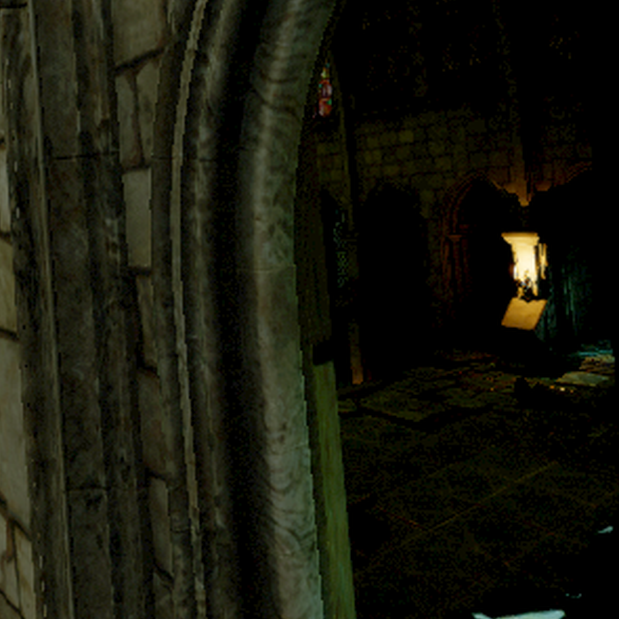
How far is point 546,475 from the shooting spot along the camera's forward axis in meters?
12.4

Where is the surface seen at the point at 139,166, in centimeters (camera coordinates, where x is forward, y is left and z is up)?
(217, 57, 48)

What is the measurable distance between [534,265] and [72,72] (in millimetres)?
17342

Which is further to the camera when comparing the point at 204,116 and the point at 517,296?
the point at 517,296

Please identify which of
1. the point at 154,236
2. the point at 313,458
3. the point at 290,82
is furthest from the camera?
the point at 313,458

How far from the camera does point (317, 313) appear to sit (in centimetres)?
334

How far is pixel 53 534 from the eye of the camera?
7.90 ft

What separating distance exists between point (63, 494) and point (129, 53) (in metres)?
1.53

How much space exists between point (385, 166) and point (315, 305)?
18.8m

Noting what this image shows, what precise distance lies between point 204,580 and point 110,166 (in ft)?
4.39

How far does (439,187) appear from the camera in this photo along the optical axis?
20.2 meters

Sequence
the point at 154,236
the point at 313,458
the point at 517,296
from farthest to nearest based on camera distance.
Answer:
the point at 517,296, the point at 313,458, the point at 154,236

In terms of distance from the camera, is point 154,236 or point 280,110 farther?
point 154,236

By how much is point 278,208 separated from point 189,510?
982mm

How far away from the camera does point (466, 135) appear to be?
19198mm

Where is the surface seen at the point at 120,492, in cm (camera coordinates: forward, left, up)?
(244, 67, -62)

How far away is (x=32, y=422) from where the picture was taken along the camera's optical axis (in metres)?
2.31

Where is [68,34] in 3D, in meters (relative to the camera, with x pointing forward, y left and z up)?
(2.15, 0.84, 0.96)

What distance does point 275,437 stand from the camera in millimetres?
2110

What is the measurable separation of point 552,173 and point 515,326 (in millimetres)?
3952

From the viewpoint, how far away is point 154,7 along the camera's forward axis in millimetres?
1940

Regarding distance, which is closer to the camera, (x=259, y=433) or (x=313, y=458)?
(x=259, y=433)

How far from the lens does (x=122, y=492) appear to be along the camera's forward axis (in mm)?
2430
